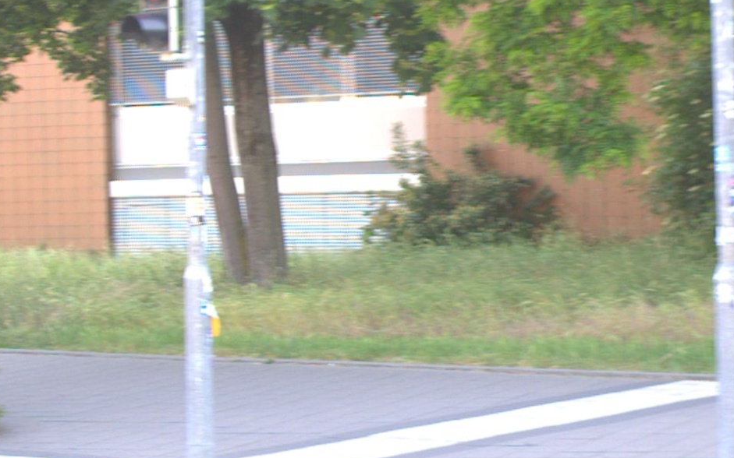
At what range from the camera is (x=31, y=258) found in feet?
117

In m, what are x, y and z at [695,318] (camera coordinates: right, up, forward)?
(2.75, -0.75, 22.43)

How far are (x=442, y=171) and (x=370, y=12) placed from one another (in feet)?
50.9

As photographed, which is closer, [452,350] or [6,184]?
[452,350]

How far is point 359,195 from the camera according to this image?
4114cm

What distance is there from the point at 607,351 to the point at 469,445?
15.3 ft

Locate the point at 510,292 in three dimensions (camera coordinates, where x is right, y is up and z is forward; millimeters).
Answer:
(1380, -604, 25681)

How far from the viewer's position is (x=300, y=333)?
25.9m

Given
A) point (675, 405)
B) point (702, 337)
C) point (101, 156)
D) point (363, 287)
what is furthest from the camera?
point (101, 156)

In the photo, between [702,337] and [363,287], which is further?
[363,287]

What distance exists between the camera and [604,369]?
71.5ft

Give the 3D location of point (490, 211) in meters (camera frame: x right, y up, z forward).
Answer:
(1.77, 0.25, 38.30)

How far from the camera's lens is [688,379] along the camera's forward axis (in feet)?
68.9

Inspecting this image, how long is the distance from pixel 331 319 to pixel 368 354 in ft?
6.59

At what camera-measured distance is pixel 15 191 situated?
44.3m

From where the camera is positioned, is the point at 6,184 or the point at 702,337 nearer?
the point at 702,337

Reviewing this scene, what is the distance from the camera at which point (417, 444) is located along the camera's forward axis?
18.0 m

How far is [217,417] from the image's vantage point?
2018cm

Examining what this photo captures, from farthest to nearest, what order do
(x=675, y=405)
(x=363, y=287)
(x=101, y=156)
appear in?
(x=101, y=156) → (x=363, y=287) → (x=675, y=405)

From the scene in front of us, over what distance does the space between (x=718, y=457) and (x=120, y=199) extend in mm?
27538

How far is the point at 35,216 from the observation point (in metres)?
44.1

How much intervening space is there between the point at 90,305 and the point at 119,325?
36.5 inches

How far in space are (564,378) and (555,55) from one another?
3.12 m
